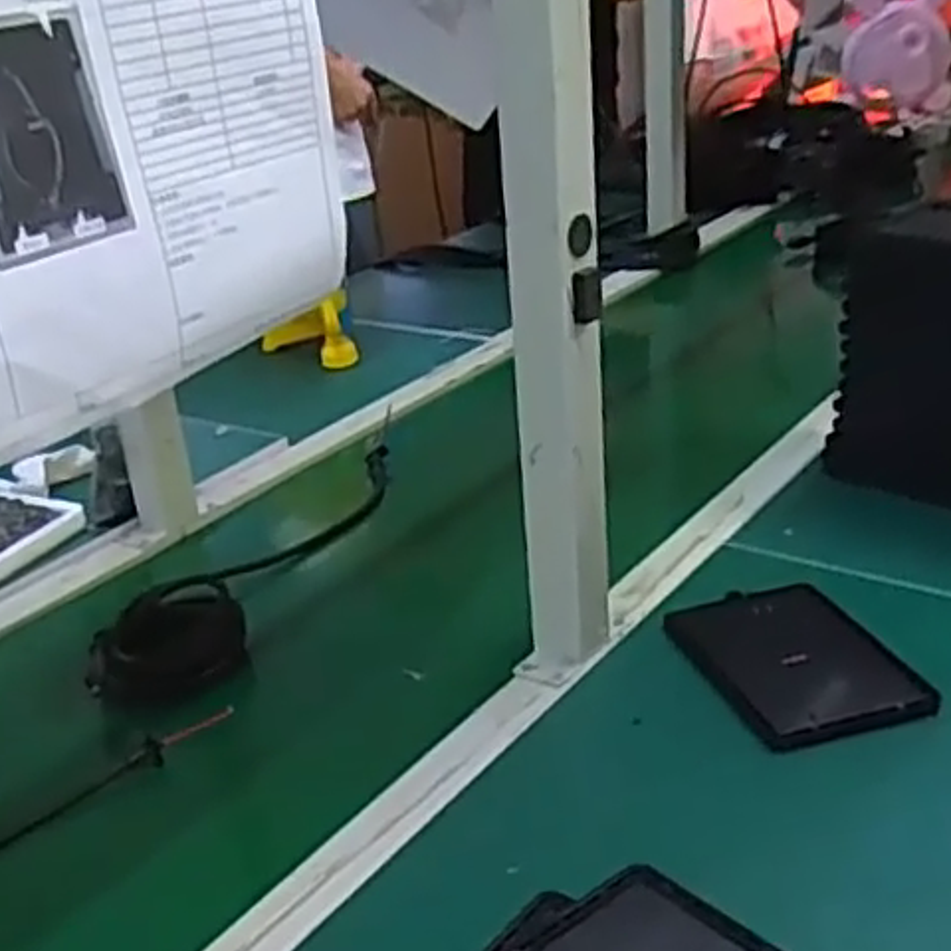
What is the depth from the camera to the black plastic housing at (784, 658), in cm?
81.5
